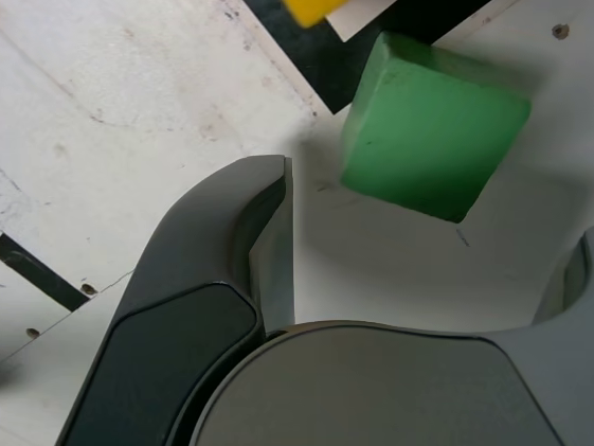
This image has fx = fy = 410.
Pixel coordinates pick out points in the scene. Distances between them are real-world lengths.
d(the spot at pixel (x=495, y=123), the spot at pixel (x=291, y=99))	70 mm
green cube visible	yes
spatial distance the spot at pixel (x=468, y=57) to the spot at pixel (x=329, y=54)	44 mm
